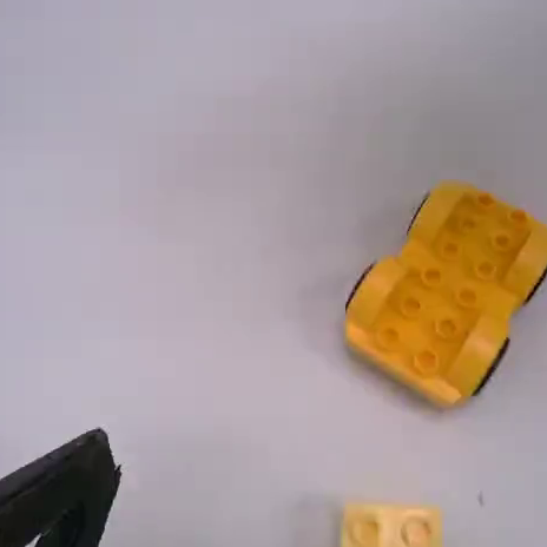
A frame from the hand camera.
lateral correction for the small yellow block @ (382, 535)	Right.
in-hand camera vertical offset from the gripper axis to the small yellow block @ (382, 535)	0.06 m down.
